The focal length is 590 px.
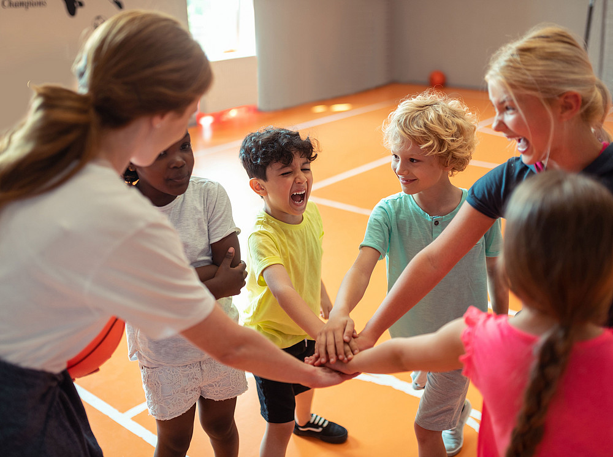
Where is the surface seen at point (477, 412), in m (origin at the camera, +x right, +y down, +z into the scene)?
(0.78, 0.84, 2.70)

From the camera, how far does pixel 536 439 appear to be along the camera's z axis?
1.12 m

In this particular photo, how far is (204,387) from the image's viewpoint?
6.75 feet

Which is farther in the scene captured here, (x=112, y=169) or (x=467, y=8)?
(x=467, y=8)

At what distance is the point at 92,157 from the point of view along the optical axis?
1.20m

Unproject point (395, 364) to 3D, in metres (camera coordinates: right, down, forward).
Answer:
(0.24, 0.37, 1.61)

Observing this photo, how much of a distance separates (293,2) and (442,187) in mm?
8053

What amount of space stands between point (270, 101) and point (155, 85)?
8.36 meters

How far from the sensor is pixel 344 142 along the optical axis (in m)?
7.48

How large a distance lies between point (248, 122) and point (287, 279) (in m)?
6.75

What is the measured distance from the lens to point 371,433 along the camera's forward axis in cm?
259

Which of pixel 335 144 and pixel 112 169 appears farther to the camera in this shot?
pixel 335 144

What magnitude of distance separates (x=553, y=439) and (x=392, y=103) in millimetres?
8887

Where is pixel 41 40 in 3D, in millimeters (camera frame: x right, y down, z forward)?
(-3028, -2149, 6742)

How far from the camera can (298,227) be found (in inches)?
90.3

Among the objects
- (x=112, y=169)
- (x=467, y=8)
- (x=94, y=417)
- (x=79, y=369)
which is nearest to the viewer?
(x=112, y=169)

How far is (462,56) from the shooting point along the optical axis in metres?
10.6

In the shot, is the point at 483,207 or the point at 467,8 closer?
the point at 483,207

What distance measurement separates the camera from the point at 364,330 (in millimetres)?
2035

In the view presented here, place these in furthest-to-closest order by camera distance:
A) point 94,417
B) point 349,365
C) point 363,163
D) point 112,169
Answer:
point 363,163, point 94,417, point 349,365, point 112,169

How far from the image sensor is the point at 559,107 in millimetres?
1602

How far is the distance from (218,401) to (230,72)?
735cm

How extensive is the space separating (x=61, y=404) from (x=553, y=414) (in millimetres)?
1063
